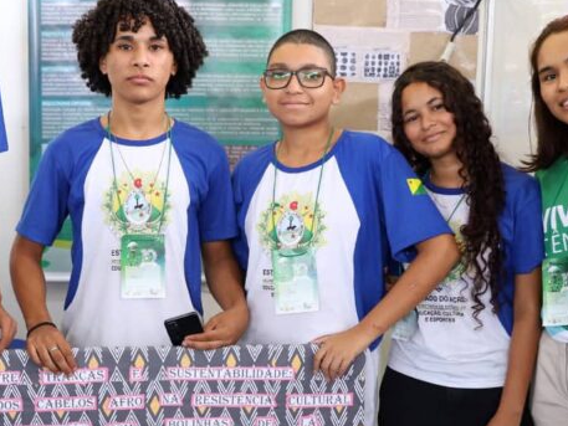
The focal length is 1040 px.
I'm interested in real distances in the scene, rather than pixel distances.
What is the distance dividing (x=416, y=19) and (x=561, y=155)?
1314mm

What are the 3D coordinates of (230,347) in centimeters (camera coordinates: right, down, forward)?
(-12, 30, 229)

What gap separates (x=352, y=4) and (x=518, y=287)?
1.47 metres

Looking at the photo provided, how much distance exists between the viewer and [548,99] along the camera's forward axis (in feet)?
7.62

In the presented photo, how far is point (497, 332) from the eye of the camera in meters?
2.41

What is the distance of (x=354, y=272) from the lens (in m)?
2.44

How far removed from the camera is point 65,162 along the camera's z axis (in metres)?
2.46

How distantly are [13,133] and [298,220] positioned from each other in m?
1.38

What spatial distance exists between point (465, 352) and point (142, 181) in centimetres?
84

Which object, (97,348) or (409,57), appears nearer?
(97,348)

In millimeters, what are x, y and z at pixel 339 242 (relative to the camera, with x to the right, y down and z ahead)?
(126, 70, 2422)

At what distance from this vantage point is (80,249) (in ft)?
8.07

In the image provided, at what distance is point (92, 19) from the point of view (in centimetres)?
255

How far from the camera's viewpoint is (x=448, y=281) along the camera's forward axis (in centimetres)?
242

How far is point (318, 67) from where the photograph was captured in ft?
7.93

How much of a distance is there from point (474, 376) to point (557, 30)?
0.77 m

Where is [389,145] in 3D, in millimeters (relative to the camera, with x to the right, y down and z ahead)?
(245, -155, 2514)

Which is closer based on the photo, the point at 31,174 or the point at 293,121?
the point at 293,121

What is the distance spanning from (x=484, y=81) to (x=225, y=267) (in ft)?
4.72

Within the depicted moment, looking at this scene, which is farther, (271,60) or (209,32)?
(209,32)

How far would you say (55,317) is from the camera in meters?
3.53
